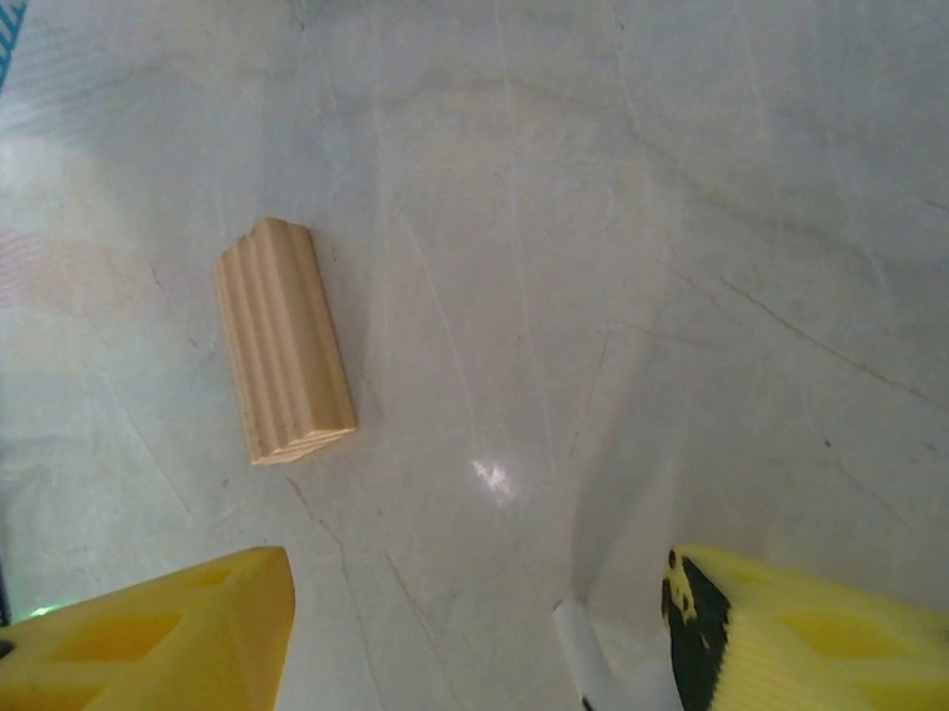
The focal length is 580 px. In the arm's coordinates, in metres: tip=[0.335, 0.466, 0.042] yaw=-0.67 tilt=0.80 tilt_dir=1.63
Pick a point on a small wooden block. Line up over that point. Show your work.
Small wooden block: pixel (291, 388)
Where the gripper would land: (552, 547)
Offset right in the picture ~ -0.064 m
Offset up in the picture ~ 0.034 m
Picture right, in the arm's axes = (cos(yaw), sin(yaw)) = (cos(-0.67), sin(-0.67)) = (0.784, -0.621)
Picture up, in the arm's axes = (-sin(yaw), cos(yaw)) = (0.621, 0.784)
Move = offset right * picture right + offset up * picture up = -0.064 * (0.784, -0.621) + 0.034 * (0.621, 0.784) = (-0.029, 0.066) m
Goal = tip + move = (0.335, 0.466) + (-0.029, 0.066) = (0.306, 0.532) m
Length of the move = sqrt((-0.029)**2 + 0.066**2) = 0.072 m
Lined up to begin with (within 0.02 m)? 0.072 >= 0.02, so no
